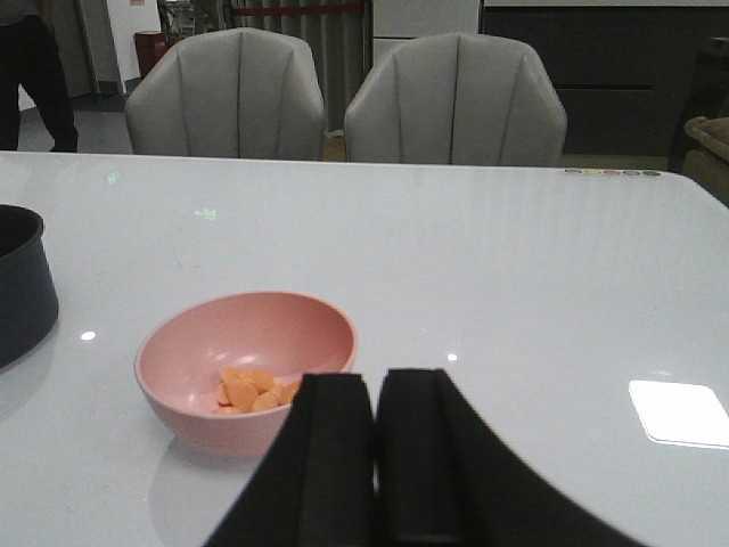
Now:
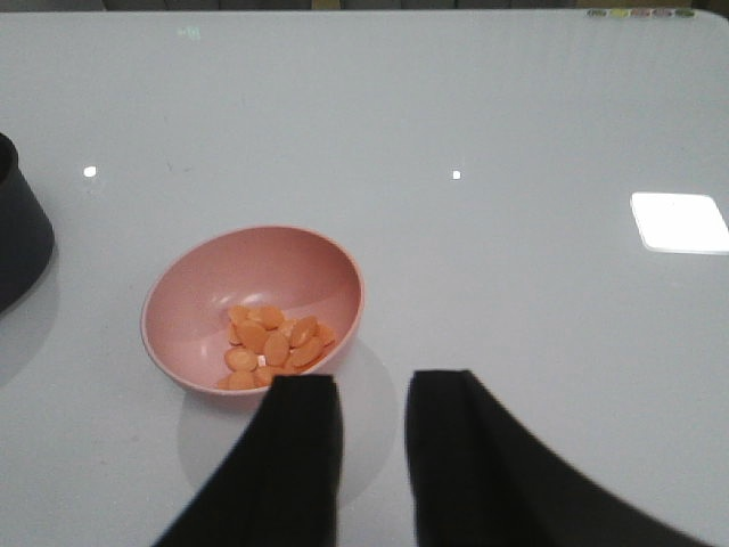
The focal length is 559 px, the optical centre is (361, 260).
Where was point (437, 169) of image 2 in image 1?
[431, 274]
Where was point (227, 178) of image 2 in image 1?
[231, 274]
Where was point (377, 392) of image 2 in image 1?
hidden
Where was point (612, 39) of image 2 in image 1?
[587, 189]
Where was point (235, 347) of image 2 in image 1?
[223, 406]
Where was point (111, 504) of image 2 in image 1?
out of view
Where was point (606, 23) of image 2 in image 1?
[581, 179]
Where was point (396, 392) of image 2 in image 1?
hidden
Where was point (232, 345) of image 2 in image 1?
[221, 405]
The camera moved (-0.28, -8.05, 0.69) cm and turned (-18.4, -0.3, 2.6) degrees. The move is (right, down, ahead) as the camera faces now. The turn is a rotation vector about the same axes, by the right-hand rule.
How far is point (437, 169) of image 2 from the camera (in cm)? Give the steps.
Same point in image 1: (431, 274)
Lens distortion: small
Without the rotation = (431, 274) rotated by (18.4, 0.3, -2.6) degrees = (434, 86)
Parallax in y = 86 - 169 = -83 px
Pixels from centre = 86 - 260 = -174 px
Depth = (focal length × move down - pixels from centre × move ahead) / parallax = (559 × (-8.05) - (-174) × 0.69) / (-83) = (-4499.95 - (-120.06)) / (-83) = -4379.89 / (-83) = 52.8 cm
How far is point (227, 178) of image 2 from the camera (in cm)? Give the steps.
Same point in image 1: (231, 274)
Lens distortion: small
Without the rotation = (231, 274) rotated by (18.4, 0.3, -2.6) degrees = (225, 96)
Parallax in y = 96 - 178 = -82 px
Pixels from centre = 96 - 260 = -164 px
Depth = (focal length × move down - pixels from centre × move ahead) / parallax = (559 × (-8.05) - (-164) × 0.69) / (-82) = (-4499.95 - (-113.16)) / (-82) = -4386.79 / (-82) = 53.5 cm
